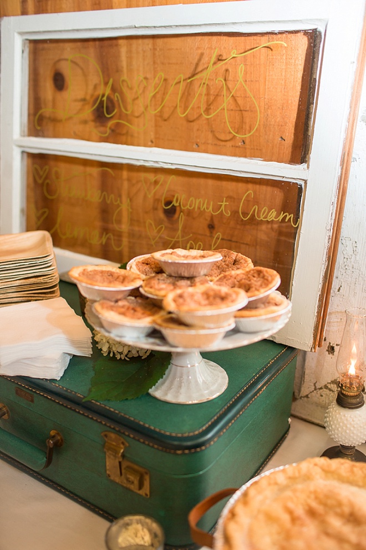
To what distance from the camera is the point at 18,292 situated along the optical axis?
1343 millimetres

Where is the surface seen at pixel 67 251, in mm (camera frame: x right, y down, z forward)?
(-391, -78, 1657)

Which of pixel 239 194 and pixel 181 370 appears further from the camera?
pixel 239 194

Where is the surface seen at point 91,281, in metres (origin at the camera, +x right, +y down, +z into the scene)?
(-0.17, 0.01, 0.90)

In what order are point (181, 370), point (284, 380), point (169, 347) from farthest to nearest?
point (284, 380) > point (181, 370) > point (169, 347)

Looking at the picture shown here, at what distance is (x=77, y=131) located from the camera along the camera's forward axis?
1.54 meters

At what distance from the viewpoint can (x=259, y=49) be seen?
116cm

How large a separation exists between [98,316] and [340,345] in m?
0.67

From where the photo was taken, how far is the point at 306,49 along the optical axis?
1100 millimetres

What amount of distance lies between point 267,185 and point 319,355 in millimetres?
486

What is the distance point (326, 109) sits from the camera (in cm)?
109

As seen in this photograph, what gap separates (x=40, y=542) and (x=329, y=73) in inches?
45.3

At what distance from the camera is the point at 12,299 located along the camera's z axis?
1332 millimetres

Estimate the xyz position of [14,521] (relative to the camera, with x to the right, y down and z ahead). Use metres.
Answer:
(-0.35, 0.52, 1.03)

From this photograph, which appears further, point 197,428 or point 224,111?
point 224,111

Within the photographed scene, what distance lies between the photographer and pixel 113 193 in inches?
59.5

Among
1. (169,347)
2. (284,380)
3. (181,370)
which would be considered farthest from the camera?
(284,380)

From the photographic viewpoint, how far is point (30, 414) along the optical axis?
1134 millimetres

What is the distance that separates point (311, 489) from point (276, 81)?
0.88 meters

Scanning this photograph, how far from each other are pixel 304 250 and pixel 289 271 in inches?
2.9

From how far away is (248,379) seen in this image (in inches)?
43.4

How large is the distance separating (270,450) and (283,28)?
1.00m
